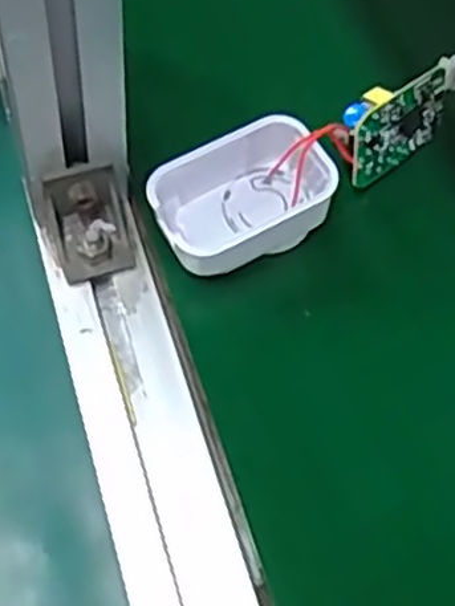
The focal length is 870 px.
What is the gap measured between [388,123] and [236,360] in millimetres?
118

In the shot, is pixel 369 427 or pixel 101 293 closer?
pixel 101 293

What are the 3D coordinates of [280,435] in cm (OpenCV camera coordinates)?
(2.3, 5.7, 38.2)

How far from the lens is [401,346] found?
38.1 cm

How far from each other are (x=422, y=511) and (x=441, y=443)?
3.1 cm

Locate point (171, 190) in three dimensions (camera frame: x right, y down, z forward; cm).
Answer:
(-2.3, -4.6, 34.9)

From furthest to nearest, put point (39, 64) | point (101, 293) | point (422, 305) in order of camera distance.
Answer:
point (422, 305)
point (101, 293)
point (39, 64)

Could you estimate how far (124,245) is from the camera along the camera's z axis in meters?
0.350

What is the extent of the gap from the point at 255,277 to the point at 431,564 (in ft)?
0.492

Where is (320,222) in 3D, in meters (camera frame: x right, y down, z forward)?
(0.038, -0.034, 0.357)

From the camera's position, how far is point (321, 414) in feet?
1.260

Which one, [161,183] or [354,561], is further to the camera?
[354,561]

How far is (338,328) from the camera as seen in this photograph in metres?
0.375

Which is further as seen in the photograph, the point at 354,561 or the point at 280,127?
the point at 354,561

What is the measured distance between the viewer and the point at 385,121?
0.358 meters

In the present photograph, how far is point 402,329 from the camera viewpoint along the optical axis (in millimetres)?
379

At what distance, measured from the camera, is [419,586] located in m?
0.395

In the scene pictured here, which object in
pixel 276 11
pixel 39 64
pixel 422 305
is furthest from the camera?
pixel 276 11

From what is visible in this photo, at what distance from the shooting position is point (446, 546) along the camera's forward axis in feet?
1.301

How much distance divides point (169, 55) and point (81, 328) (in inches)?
13.66

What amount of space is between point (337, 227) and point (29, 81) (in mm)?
148

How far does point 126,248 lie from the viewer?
0.350 metres

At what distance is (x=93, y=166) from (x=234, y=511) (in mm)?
137
